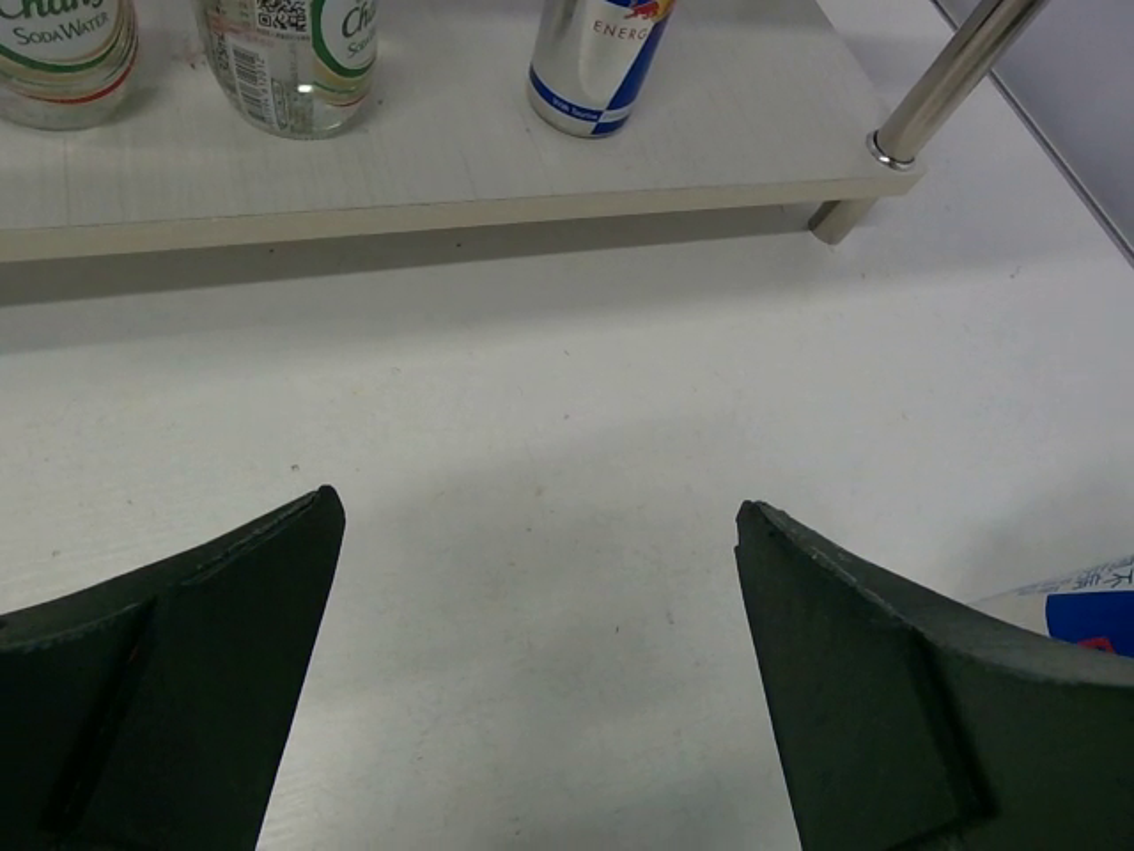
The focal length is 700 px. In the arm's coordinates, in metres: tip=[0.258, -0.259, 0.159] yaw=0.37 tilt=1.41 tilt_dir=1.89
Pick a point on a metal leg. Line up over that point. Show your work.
Metal leg: pixel (994, 25)
Going straight down, the gripper lands at: (445, 651)
Offset right in the image ≈ 0.205 m
Offset up in the image ≈ 0.263 m
Image right, in the arm's axes = (cos(yaw), sin(yaw)) = (cos(0.37), sin(0.37)) = (0.932, 0.362)
Image up, in the arm's axes = (-sin(yaw), cos(yaw)) = (-0.362, 0.932)
Move = offset right × image right + offset up × image up = 0.205 × (0.932, 0.362) + 0.263 × (-0.362, 0.932) = (0.096, 0.319) m
Target = tip + move = (0.258, -0.259) + (0.096, 0.319) = (0.354, 0.060) m
Length of the move = √(0.096² + 0.319²) = 0.333 m
Already lined up (within 0.02 m)? 0.333 ≥ 0.02, so no
